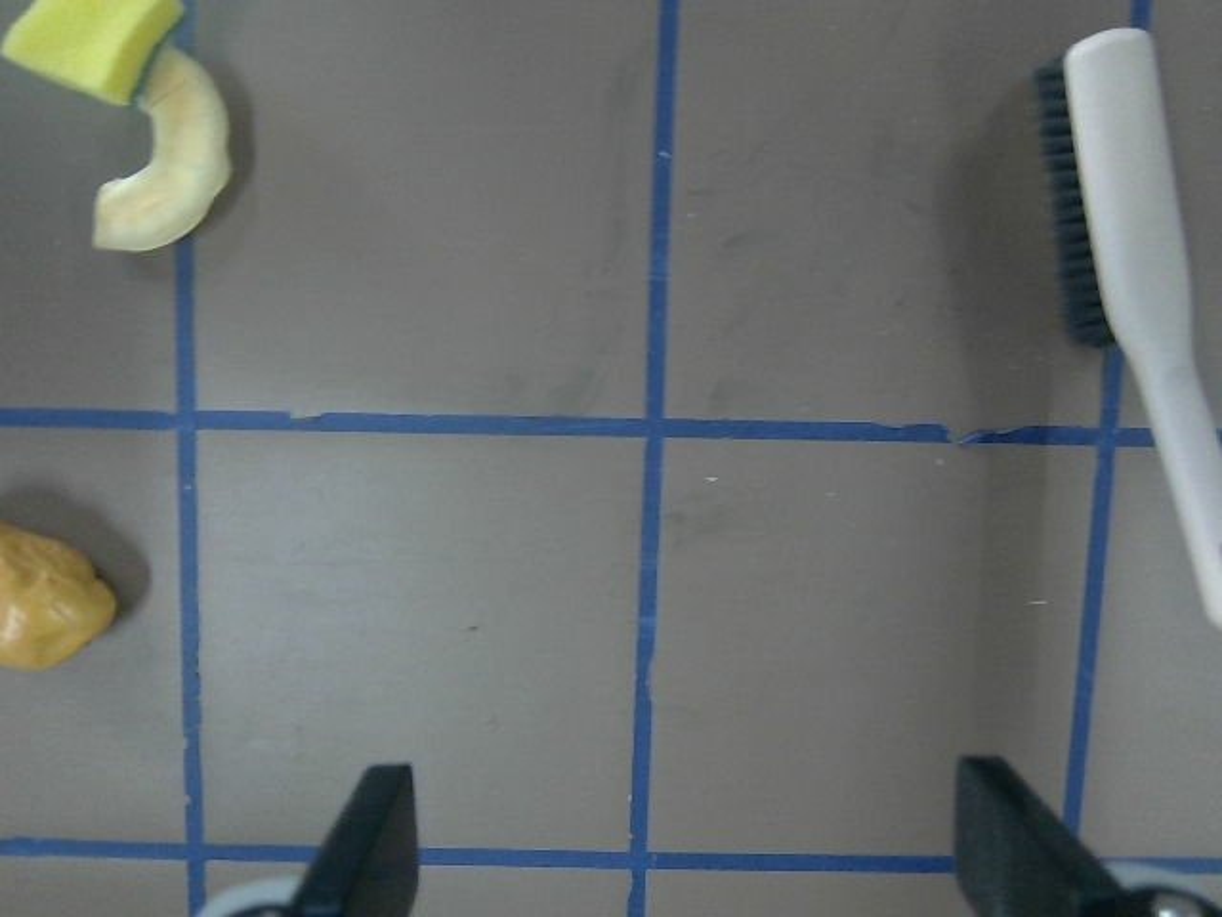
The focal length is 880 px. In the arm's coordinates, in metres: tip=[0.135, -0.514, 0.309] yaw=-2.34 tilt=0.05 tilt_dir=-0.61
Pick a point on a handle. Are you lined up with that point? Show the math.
Handle: pixel (1186, 438)
Where the gripper would land: (644, 540)
Gap right in the picture: about 0.241 m
Gap up in the picture: about 0.052 m
Picture right, in the arm's axes = (cos(yaw), sin(yaw)) = (cos(-2.34), sin(-2.34)) = (-0.696, -0.718)
Picture up, in the arm's axes = (-sin(yaw), cos(yaw)) = (0.718, -0.696)
Move = gap right * picture right + gap up * picture up = 0.241 * (-0.696, -0.718) + 0.052 * (0.718, -0.696) = (-0.130, -0.209) m
Goal = tip + move = (0.135, -0.514) + (-0.130, -0.209) = (0.005, -0.723) m
Length of the move = sqrt((-0.130)^2 + (-0.209)^2) = 0.246 m
Lined up (within 0.02 m)? 0.246 >= 0.02, so no
